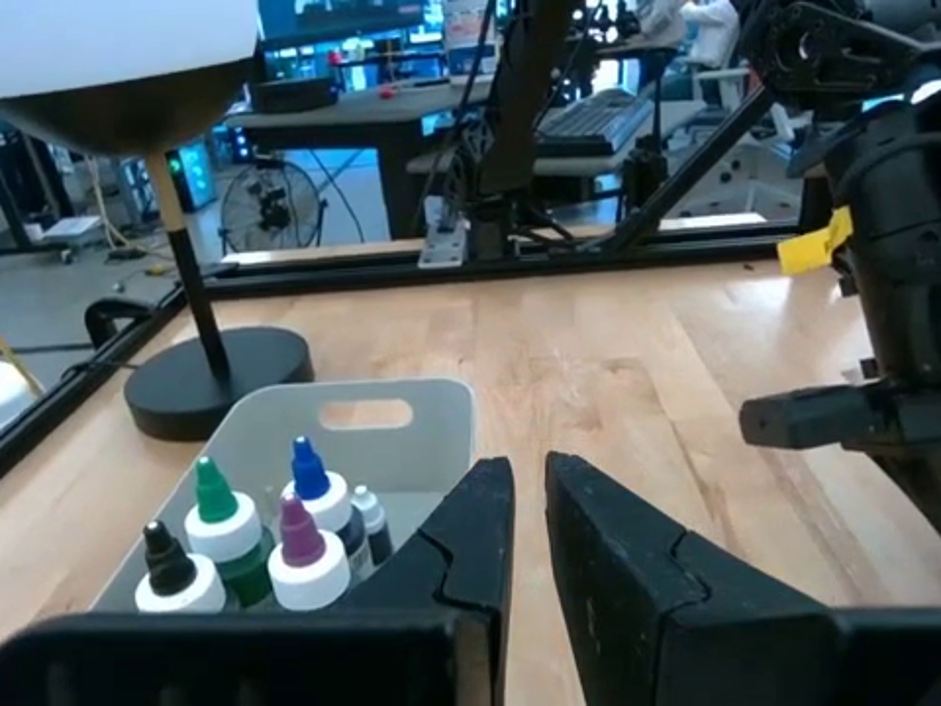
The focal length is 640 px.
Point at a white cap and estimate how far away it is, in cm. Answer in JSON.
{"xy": [312, 585], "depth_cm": 22.2}
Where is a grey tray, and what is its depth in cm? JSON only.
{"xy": [408, 459], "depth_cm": 39.4}
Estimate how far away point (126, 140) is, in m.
0.41
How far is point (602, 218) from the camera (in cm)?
92.2
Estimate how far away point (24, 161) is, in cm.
427.7
